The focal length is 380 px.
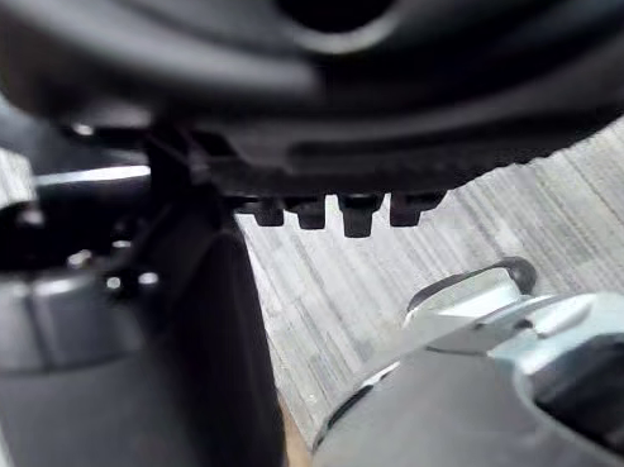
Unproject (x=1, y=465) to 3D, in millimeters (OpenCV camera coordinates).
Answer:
(-969, 723, 1116)

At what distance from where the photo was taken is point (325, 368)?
0.678m

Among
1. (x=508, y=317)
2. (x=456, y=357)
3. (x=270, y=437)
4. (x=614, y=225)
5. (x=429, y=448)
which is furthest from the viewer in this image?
(x=614, y=225)

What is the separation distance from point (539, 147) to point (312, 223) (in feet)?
0.269

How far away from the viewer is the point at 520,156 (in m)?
0.064

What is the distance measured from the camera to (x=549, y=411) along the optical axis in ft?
0.296

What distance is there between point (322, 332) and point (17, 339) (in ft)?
2.154

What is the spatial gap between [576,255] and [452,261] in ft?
0.515

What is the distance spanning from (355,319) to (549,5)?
0.632m

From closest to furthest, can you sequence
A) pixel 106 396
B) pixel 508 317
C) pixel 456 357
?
pixel 106 396, pixel 456 357, pixel 508 317

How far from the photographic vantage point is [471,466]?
0.082 metres

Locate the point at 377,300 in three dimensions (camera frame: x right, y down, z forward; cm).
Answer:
(10.9, 11.2, 63.4)

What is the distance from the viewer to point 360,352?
0.651m

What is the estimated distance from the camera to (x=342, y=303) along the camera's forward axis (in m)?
0.658

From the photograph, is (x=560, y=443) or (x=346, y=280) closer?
(x=560, y=443)

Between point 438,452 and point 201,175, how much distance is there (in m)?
0.083

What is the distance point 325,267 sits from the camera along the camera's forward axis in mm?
665

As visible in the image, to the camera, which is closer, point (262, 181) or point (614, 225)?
point (262, 181)

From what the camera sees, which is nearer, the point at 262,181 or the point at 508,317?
the point at 262,181

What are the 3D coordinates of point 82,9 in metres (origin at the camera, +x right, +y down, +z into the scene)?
(-0.025, -0.025, 0.043)

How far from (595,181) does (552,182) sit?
0.049 metres

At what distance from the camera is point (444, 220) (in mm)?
588

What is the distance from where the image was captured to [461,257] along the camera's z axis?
1.913ft
